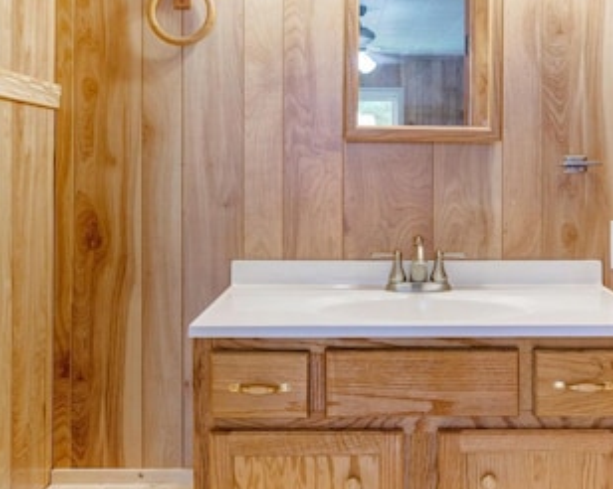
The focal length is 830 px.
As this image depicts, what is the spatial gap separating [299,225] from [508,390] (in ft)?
2.36

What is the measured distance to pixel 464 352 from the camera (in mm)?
1630

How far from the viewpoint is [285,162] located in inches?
82.6

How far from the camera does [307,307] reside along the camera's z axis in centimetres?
191

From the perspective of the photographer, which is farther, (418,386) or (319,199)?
(319,199)

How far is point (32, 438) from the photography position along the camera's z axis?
2047 millimetres

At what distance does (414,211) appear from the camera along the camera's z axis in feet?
6.82

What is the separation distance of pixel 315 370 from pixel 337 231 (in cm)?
53

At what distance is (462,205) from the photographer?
6.78ft

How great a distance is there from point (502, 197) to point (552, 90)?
30 cm

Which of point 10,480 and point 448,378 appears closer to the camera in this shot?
point 448,378

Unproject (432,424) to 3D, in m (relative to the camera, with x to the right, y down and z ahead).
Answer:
(0.25, 0.36, 1.65)

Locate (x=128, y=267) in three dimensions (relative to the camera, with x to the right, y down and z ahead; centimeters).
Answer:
(-45, 5, 215)

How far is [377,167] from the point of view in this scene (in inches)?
81.9

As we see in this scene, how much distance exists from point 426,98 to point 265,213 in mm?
501

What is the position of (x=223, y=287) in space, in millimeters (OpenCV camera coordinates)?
(-206, 106, 2143)

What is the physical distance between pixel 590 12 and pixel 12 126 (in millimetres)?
1406

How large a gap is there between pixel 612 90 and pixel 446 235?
21.9 inches

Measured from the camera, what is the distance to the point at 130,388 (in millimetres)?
2170

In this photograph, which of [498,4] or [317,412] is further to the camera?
[498,4]

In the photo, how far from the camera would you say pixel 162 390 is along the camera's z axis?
2.16 meters
